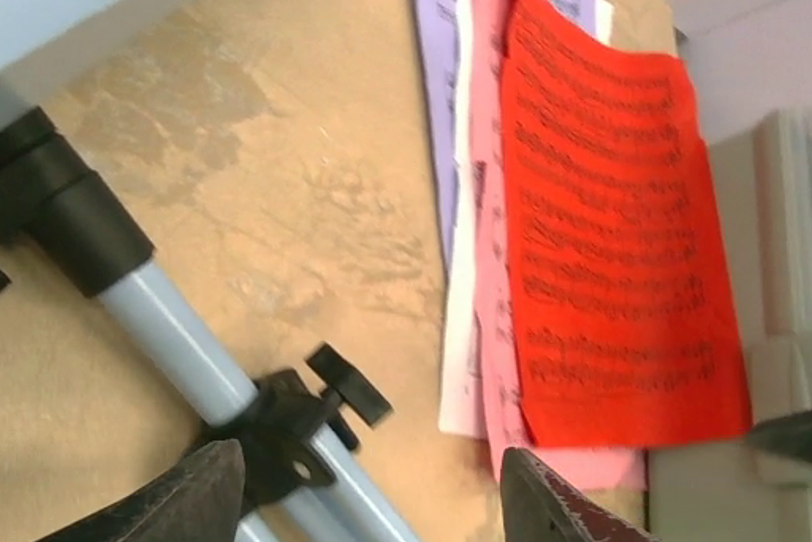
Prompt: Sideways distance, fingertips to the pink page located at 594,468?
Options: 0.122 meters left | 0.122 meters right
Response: 0.122 meters right

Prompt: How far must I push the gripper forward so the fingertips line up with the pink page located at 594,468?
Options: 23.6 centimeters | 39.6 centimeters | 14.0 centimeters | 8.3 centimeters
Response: 14.0 centimeters

